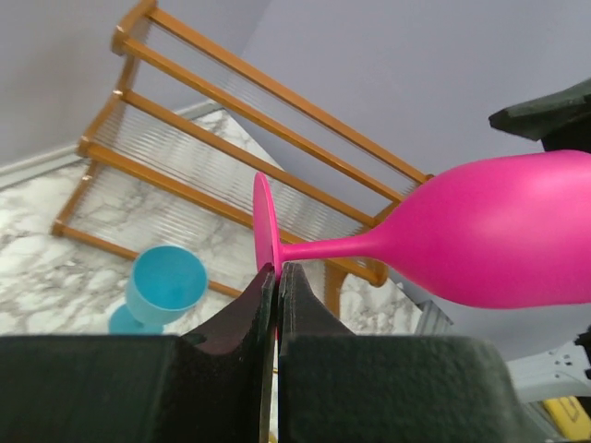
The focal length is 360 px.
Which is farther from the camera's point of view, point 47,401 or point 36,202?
point 36,202

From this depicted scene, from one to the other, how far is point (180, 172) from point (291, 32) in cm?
38.6

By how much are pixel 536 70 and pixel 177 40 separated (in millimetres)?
587

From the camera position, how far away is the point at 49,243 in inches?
20.07

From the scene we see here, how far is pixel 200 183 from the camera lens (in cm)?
72.0

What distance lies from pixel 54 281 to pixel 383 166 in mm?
511

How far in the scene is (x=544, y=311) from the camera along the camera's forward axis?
0.798 m

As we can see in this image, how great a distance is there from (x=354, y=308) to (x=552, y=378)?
1.191ft

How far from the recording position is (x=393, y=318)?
2.715ft

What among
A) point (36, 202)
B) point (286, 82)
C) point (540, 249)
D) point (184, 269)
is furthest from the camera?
point (286, 82)

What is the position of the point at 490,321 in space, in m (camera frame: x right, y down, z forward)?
(0.468, 0.232, 0.876)

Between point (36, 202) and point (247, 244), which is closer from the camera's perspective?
point (36, 202)

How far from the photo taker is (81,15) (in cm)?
45.1

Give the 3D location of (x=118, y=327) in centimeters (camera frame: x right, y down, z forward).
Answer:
(-25.0, 14.0, 49.9)

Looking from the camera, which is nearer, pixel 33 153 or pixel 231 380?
pixel 231 380

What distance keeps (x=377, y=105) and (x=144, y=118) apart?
1.530 feet

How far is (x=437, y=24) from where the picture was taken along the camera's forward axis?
64.9 centimetres

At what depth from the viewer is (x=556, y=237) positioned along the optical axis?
0.152m

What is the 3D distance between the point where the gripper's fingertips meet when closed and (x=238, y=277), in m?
0.520

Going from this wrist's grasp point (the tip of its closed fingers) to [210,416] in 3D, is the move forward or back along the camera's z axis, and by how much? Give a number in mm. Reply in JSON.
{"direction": "back", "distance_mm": 103}

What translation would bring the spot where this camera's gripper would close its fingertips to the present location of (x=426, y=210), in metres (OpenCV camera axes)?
(0.066, -0.026, 0.018)

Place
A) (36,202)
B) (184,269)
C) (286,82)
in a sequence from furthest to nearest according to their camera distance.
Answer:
1. (286,82)
2. (36,202)
3. (184,269)

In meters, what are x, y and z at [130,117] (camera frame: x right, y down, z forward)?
(-0.268, -0.173, 0.572)

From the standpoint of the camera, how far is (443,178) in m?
0.178

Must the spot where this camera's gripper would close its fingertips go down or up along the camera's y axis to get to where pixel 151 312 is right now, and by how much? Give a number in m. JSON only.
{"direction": "down", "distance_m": 0.074}

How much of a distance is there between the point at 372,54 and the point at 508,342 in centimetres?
74.5

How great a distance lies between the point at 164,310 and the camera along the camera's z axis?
15.12 inches
